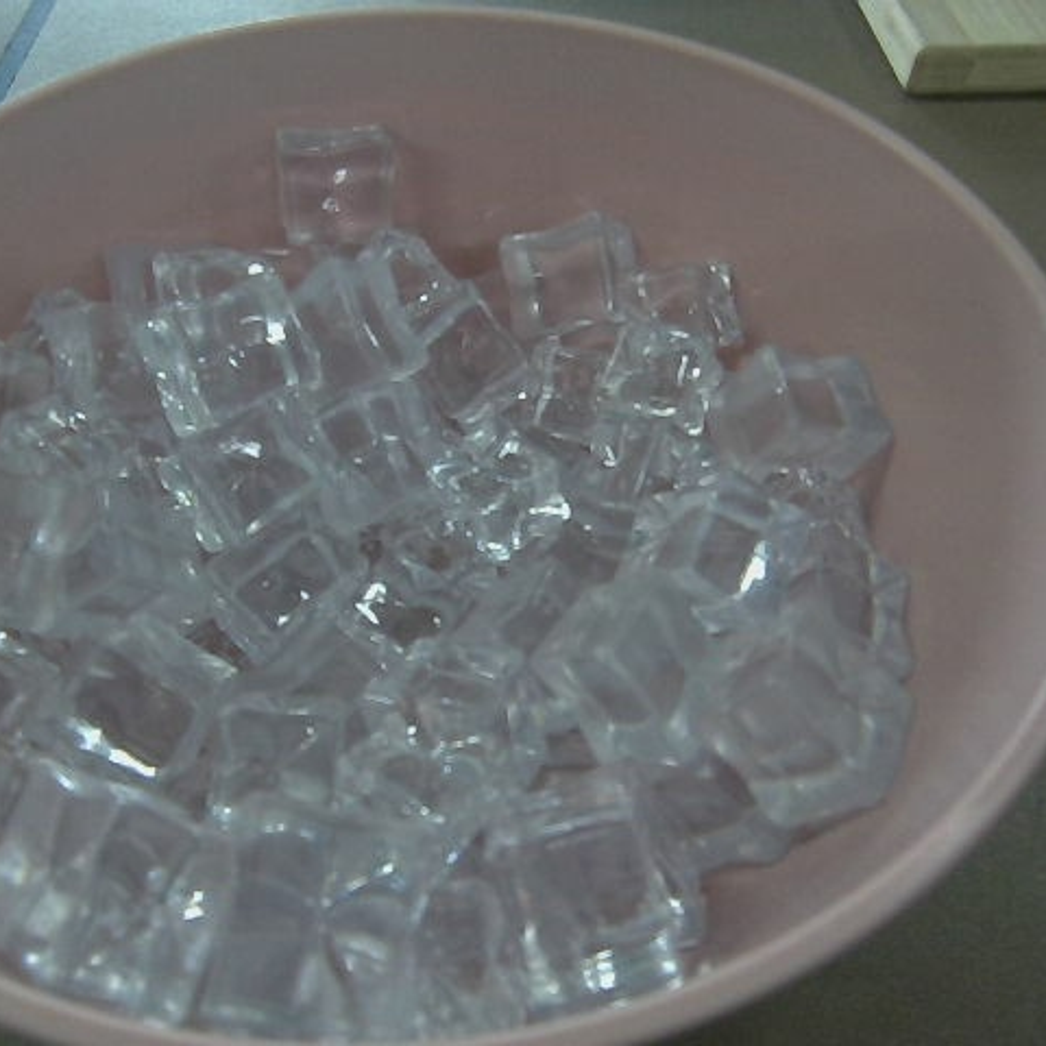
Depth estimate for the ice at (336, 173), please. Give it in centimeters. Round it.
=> 22
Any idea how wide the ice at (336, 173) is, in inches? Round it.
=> 1
